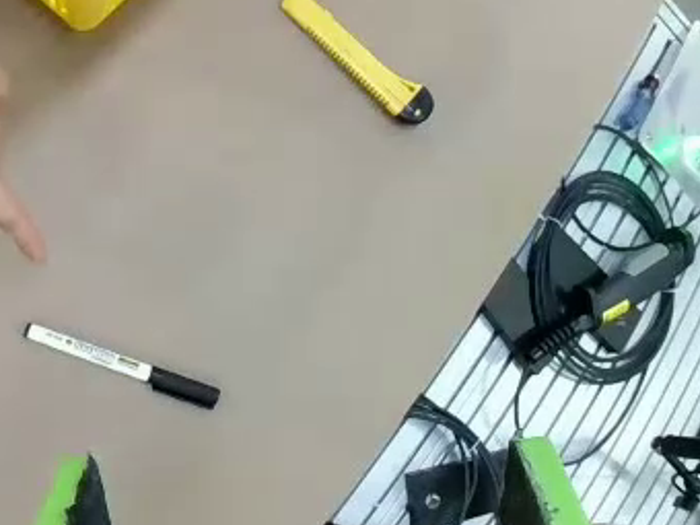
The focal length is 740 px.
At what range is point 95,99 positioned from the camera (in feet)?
1.751

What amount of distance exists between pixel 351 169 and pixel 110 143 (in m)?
0.189

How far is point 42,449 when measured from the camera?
47.3 centimetres

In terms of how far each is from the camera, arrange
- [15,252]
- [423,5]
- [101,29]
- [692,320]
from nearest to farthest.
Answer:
1. [15,252]
2. [101,29]
3. [423,5]
4. [692,320]

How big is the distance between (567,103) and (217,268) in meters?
0.363

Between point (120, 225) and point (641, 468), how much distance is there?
545 mm

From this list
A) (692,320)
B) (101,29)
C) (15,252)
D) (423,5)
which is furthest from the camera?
(692,320)

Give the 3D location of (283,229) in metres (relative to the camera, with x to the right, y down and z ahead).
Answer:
(-0.050, -0.025, 0.559)

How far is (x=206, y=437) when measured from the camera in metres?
0.510

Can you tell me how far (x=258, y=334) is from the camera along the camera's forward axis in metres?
0.537

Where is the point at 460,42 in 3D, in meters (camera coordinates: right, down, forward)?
(0.101, -0.198, 0.644)

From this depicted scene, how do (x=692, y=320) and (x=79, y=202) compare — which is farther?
(x=692, y=320)

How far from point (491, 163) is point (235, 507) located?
0.351 m

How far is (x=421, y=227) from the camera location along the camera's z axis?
59.4 cm

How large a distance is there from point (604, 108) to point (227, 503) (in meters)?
0.496

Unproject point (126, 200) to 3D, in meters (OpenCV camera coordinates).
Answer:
(-0.164, -0.046, 0.526)

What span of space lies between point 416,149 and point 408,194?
0.134 ft

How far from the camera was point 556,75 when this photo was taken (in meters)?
0.672

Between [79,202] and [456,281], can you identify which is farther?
[456,281]

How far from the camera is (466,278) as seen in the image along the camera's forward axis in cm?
59.8

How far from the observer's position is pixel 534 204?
633 millimetres

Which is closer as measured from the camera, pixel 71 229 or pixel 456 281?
pixel 71 229

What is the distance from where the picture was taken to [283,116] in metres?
0.577
